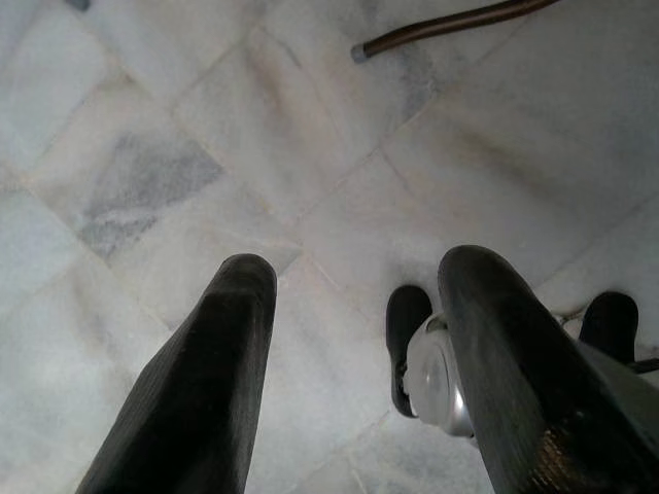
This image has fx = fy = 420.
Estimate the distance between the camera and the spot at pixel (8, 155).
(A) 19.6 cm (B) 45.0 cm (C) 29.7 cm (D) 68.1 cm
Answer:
(D)
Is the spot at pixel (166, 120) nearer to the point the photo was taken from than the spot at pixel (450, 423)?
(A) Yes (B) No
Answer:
(B)
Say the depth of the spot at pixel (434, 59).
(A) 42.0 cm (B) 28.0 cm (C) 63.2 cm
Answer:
(C)
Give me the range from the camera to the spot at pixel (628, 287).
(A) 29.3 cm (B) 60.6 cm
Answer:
(B)
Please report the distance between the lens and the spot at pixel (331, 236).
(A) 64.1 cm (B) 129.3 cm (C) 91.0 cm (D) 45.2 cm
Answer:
(A)
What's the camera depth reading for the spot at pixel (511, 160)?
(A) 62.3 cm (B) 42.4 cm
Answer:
(A)
